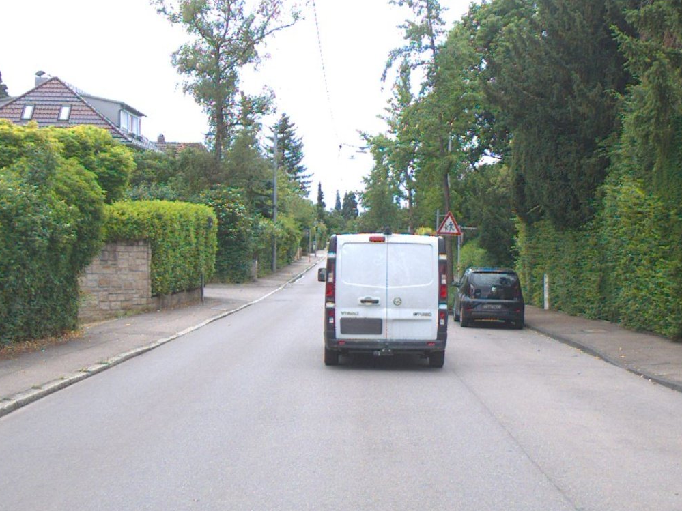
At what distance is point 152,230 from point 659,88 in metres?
15.3

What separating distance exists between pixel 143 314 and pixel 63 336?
347 inches

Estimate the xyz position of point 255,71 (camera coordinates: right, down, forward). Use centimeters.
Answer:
(-460, -947, 5980)

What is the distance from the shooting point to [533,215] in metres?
37.3

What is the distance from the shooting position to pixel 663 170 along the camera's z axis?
2183 centimetres

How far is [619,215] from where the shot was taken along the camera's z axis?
25.5m

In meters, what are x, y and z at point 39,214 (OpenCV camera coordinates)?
(-4.79, -0.62, 17.79)

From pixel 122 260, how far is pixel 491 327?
10.1m

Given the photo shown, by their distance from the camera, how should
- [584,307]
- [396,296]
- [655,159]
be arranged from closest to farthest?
[396,296] < [655,159] < [584,307]

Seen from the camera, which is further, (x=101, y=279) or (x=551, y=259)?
(x=551, y=259)

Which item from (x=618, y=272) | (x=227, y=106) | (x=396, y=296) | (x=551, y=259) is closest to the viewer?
(x=396, y=296)

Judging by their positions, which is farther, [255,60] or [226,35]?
[255,60]

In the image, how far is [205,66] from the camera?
54.3m

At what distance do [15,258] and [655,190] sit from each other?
12605 millimetres

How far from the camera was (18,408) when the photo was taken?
12165 millimetres

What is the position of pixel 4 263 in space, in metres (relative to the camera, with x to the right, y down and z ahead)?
(-5.03, 0.12, 16.70)

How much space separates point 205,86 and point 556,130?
28.7 meters

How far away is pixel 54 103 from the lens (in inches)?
2597

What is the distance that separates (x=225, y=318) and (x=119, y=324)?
5105mm

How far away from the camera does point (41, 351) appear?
17.5 metres

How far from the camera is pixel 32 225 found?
17549 mm

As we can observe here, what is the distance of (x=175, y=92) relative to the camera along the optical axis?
6032cm

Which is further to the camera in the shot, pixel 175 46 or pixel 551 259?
pixel 175 46
